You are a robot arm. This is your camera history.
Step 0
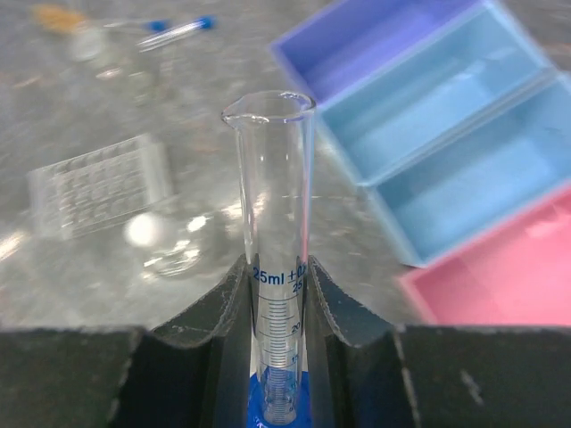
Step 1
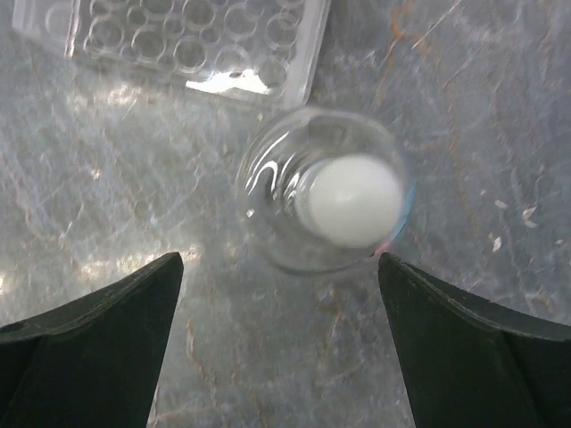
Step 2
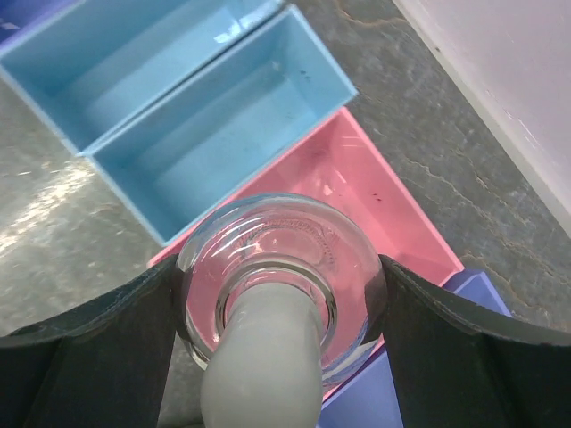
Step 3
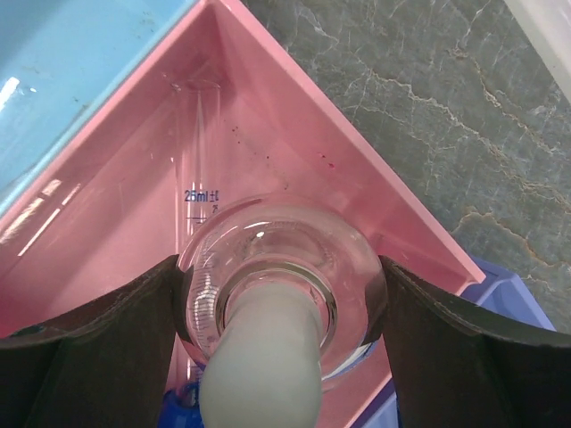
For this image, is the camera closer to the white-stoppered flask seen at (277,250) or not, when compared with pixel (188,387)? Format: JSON {"estimate": true}
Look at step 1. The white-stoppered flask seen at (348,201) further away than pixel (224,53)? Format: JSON {"estimate": false}
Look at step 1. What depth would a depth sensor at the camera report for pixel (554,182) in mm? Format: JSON {"estimate_mm": 200}
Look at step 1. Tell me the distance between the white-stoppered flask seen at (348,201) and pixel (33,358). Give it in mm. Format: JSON {"estimate_mm": 76}
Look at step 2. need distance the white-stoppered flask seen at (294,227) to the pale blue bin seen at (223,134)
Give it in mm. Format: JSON {"estimate_mm": 192}
